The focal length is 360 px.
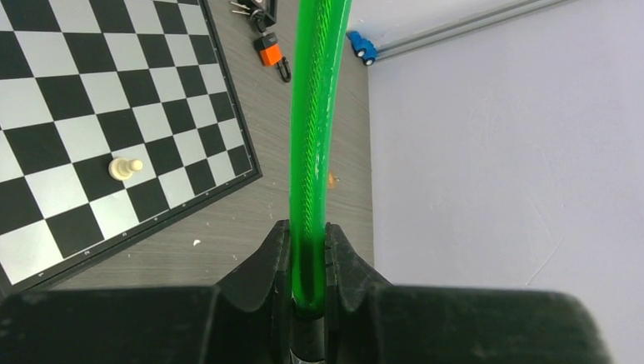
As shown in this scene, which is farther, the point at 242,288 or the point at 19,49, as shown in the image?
the point at 19,49

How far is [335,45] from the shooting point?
83 mm

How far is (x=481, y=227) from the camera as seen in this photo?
30.28 inches

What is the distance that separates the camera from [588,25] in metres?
0.744

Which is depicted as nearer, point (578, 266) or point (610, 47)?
point (578, 266)

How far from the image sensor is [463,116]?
32.83 inches

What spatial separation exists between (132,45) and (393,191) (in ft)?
2.164

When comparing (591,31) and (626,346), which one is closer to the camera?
(626,346)

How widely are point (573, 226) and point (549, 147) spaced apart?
0.161 metres

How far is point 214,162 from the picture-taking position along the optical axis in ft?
1.409

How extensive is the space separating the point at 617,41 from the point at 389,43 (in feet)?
1.542

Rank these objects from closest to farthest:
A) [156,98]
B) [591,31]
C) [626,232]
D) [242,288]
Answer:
[242,288]
[156,98]
[626,232]
[591,31]

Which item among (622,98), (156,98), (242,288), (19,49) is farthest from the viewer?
(622,98)

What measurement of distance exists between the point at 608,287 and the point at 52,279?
820mm

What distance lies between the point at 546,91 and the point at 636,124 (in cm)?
16.4

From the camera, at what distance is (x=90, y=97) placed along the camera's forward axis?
1.023ft

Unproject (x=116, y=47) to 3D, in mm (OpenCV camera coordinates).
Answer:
(-197, -129, 339)

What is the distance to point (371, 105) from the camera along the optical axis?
0.956 m

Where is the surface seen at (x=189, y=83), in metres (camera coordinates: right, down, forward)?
(-0.153, -0.113, 0.411)

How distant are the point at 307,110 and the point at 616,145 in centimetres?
81.1

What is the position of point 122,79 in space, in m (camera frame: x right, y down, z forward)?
(-0.192, -0.098, 0.340)

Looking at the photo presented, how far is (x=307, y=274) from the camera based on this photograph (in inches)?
4.30

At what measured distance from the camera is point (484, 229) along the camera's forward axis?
766 millimetres
